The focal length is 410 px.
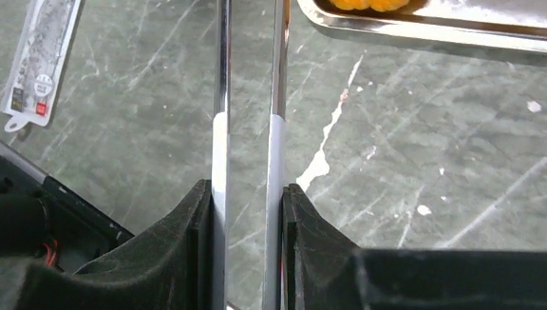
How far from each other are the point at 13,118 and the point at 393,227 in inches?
16.04

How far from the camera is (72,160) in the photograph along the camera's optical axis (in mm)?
412

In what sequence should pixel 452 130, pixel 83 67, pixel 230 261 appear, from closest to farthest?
pixel 452 130, pixel 230 261, pixel 83 67

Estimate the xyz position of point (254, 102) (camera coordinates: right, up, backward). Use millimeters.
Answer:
(-16, 43, -336)

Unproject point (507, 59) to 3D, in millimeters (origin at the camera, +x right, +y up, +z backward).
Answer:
(152, 62, -267)

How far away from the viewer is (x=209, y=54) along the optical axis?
0.356m

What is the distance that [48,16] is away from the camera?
434 mm

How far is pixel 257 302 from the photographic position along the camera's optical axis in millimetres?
324

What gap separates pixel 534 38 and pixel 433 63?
60 mm

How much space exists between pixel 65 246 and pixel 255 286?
0.199 meters

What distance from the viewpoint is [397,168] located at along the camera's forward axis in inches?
11.38

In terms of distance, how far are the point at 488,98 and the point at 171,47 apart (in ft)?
0.865

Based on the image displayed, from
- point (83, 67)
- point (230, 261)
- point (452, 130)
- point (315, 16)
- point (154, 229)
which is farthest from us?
point (83, 67)

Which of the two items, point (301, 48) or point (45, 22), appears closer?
point (301, 48)

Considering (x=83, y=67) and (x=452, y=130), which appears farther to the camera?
(x=83, y=67)

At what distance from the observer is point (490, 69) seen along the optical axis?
10.63 inches

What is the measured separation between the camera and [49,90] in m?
0.424

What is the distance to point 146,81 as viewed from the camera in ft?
1.252

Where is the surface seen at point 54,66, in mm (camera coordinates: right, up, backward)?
(-232, 94, -428)

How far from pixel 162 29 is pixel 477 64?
10.51 inches

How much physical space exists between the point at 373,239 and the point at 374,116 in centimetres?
8.7

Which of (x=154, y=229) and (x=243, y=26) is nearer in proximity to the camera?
(x=154, y=229)

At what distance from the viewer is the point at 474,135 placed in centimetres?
27.2
